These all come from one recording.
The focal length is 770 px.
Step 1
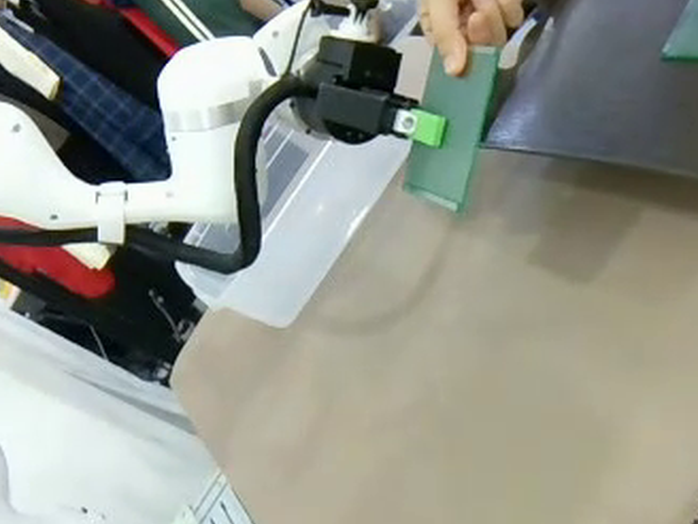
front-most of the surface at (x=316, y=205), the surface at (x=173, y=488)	surface at (x=316, y=205)
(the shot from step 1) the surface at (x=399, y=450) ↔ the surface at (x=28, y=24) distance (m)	1.6
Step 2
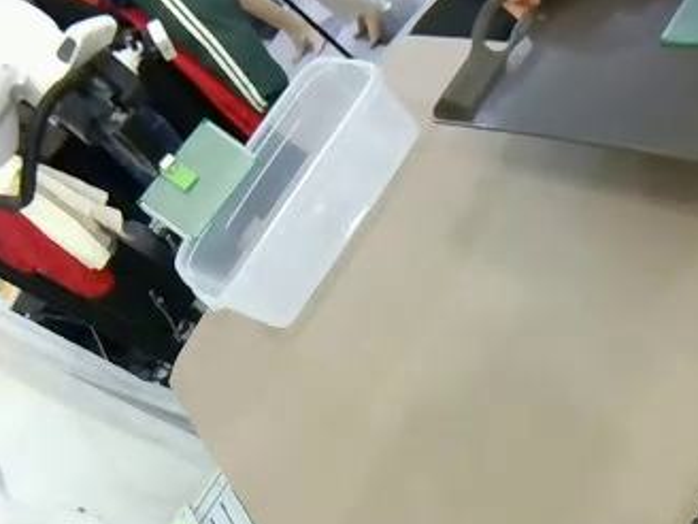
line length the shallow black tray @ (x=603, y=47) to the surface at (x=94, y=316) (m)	2.0
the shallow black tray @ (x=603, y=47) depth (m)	0.6
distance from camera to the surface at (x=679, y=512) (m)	0.4
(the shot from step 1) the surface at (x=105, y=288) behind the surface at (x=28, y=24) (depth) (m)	0.4
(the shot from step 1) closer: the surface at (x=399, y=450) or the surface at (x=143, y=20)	surface at (x=399, y=450)
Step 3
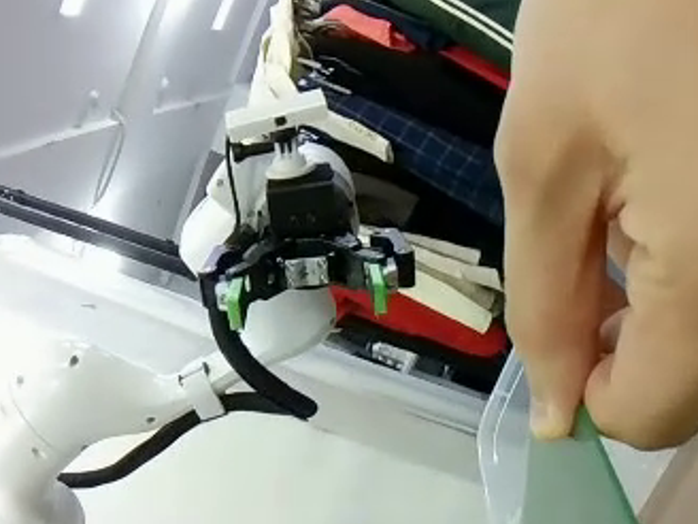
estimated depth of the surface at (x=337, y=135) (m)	1.7
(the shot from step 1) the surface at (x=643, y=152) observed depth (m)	0.6
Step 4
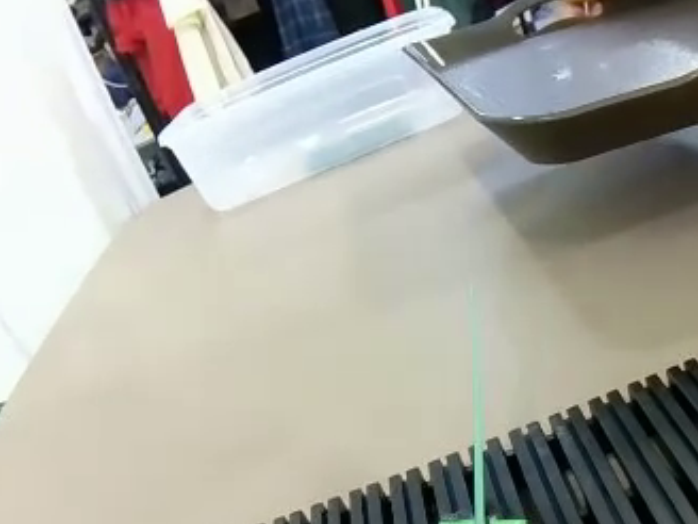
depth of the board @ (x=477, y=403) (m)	0.3
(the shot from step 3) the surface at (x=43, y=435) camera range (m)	0.7
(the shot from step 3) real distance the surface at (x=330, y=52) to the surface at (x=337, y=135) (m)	0.2
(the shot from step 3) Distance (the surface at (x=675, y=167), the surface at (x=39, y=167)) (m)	3.6
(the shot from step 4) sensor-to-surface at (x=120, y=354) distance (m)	0.6
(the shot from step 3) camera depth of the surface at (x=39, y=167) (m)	3.4
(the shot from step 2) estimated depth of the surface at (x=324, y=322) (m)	0.9
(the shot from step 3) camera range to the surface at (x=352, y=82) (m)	1.7
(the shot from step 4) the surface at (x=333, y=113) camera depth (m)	0.8
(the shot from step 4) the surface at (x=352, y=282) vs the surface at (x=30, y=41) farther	surface at (x=30, y=41)
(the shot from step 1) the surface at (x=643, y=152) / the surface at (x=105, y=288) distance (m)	1.9
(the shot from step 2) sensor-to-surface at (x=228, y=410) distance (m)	0.9
